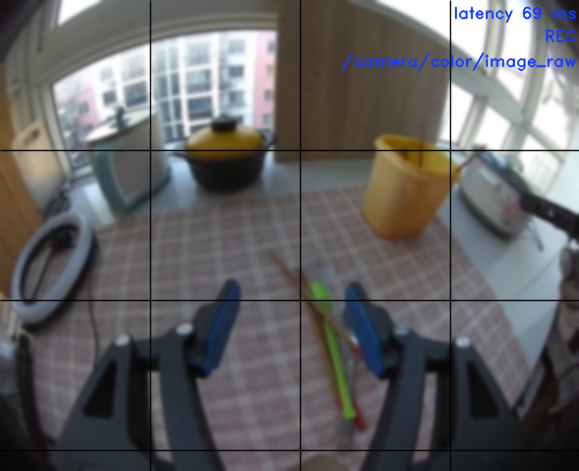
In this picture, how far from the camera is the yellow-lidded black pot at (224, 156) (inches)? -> About 13.6 inches.
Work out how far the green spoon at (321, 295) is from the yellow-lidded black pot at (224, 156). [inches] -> About 10.4 inches.
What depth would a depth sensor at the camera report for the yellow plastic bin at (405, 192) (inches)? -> About 10.8 inches.
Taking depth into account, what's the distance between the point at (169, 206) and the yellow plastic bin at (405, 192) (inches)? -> About 15.3 inches.
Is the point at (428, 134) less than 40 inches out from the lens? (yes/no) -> Yes.
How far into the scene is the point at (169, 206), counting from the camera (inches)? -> About 14.2 inches.
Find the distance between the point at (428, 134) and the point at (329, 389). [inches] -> About 28.4 inches.
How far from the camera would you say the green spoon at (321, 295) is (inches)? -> About 10.4 inches.
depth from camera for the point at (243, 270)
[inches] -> About 11.3 inches.
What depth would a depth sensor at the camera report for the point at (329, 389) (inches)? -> About 7.4 inches.
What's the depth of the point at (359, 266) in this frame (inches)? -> About 12.1 inches.
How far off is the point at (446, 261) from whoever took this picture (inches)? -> About 12.6 inches.
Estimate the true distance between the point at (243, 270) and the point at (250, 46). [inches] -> About 20.2 inches.
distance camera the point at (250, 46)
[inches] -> About 15.9 inches.
